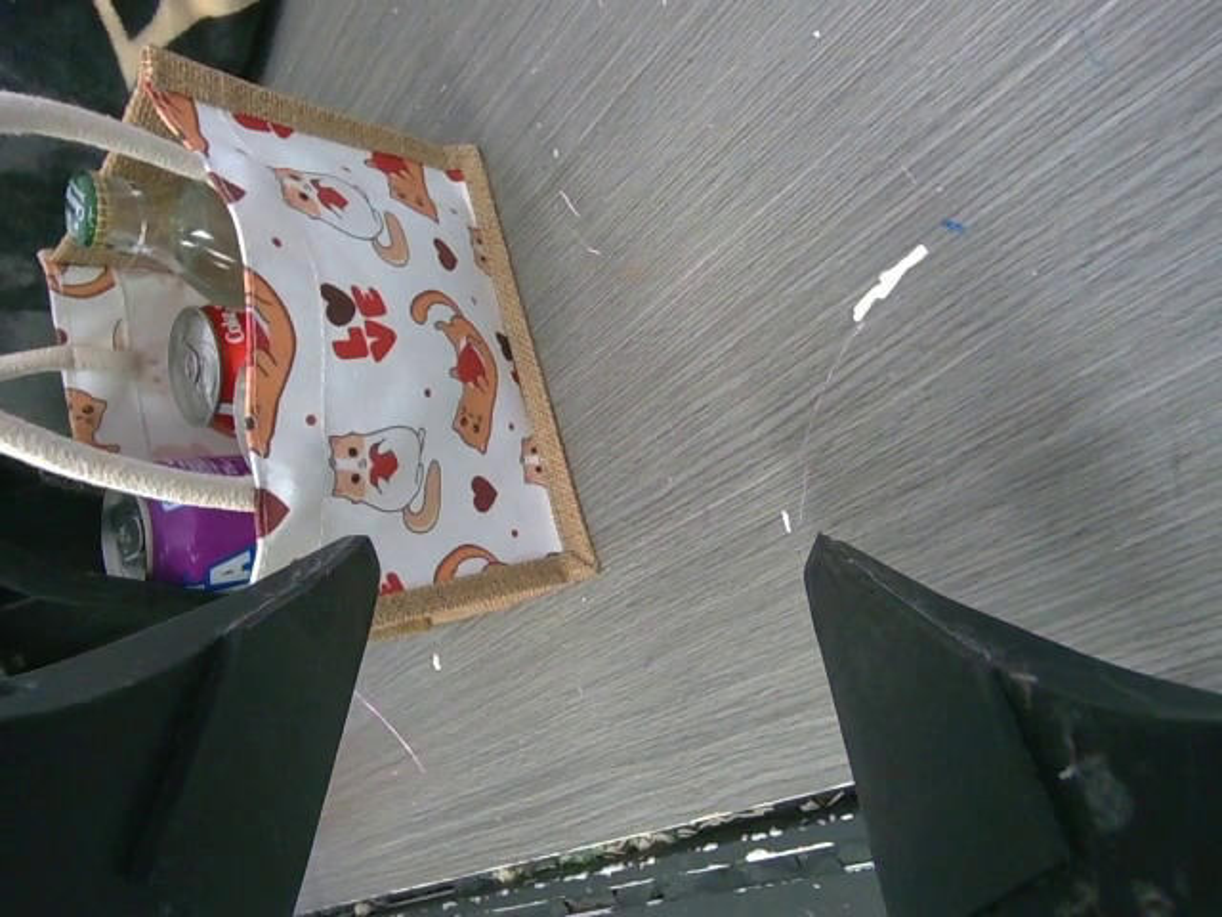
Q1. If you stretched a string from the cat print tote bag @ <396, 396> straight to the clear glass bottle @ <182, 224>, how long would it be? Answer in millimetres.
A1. 101 mm.

